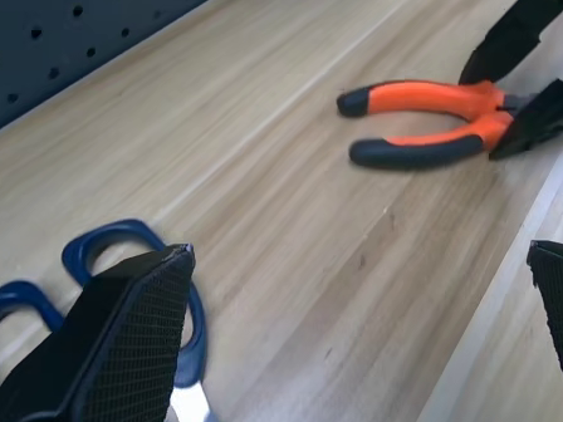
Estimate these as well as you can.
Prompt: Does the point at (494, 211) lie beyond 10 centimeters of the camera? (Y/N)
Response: Y

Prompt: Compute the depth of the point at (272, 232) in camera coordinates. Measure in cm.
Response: That's 22.5 centimeters.

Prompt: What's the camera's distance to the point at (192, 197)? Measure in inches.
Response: It's roughly 9.2 inches from the lens.

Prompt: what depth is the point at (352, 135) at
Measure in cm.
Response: The camera is 26.1 centimeters from the point at (352, 135).

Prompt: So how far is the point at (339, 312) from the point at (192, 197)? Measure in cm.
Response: About 8.6 centimeters.

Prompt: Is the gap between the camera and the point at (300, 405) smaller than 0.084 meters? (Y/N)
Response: N

